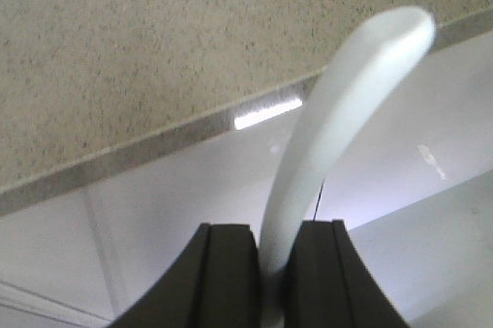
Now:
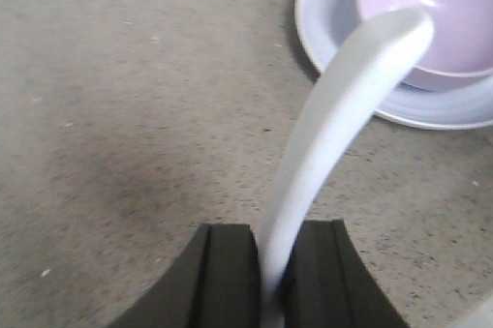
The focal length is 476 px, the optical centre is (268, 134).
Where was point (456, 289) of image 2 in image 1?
hidden
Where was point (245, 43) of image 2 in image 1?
out of view
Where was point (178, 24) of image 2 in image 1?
out of view
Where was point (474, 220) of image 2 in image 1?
out of view
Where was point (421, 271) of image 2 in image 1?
[359, 16]
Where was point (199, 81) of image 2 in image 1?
out of view
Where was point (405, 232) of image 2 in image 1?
out of view
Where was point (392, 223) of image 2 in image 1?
out of view
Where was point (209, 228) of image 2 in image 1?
on the gripper
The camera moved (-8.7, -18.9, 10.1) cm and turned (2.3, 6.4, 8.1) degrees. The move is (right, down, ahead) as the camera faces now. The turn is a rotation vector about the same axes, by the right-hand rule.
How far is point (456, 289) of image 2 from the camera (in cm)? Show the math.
Match in image 1: hidden, so can't triangulate
Depth ≈ 32.6 cm
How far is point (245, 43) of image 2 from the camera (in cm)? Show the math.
Match in image 1: out of view, so can't triangulate
Depth ≈ 42.5 cm
